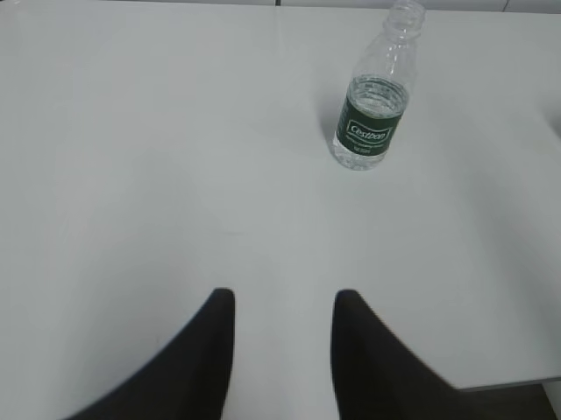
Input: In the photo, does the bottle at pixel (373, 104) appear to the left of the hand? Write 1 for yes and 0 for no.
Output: 0
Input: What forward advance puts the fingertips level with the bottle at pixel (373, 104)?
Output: 305 millimetres.
